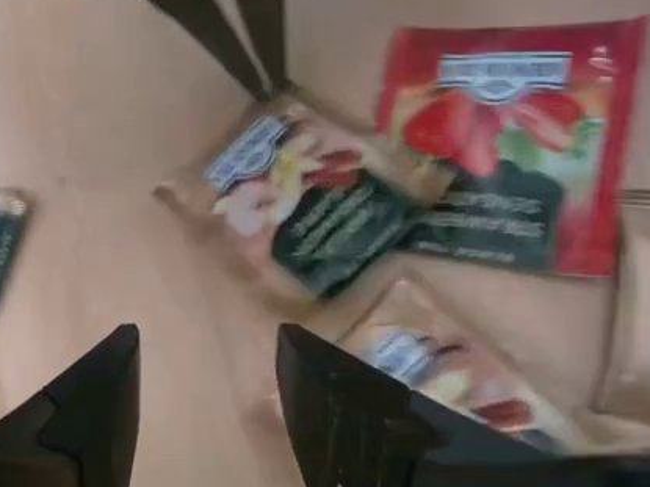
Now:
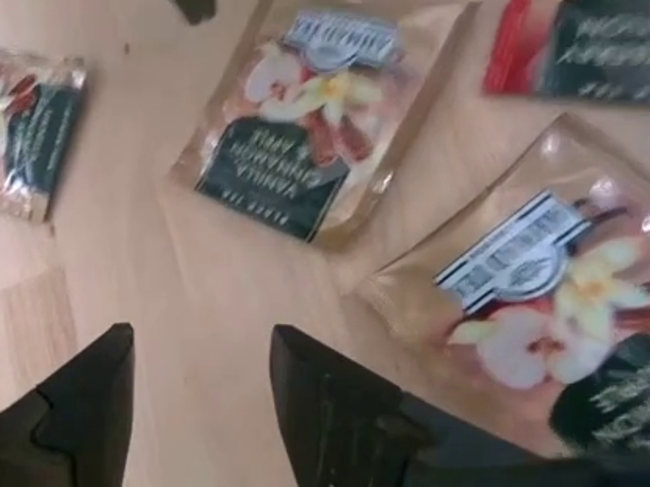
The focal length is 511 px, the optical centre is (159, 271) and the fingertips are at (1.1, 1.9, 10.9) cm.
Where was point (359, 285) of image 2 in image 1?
[259, 406]
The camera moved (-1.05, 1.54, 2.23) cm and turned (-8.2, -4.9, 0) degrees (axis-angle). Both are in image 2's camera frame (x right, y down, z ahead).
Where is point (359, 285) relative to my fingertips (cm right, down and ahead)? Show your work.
In image 1: (259, 406)
Lens distortion: small
Without the rotation = (259, 406) rotated by (8.2, 4.9, 0) degrees = (302, 332)
Parallax in x = 302 − 359 = -57 px
Pixels from centre = 302 − 159 = 143 px
Depth = (focal length × move right − pixels from centre × move ahead) / parallax = (511 × (-1.05) − 143 × 2.23) / (-57) = (-536.55 − 318.89) / (-57) = -855.44 / (-57) = 15.0 cm
Right of the camera = (x − centre x) × depth / focal length = (359 − 159) × 15.0 / 511 = 5.9 cm
Down from the camera = (y − centre y) × depth / focal length = (285 − 271) × 15.0 / 511 = 0.4 cm
From the fingertips = (right, down, depth) − fingertips = (5.9, 0.4, 15.0) − (1.1, 1.9, 10.9) = (4.8, -1.5, 4.1) cm
Would closing now pinch that exact spot? no
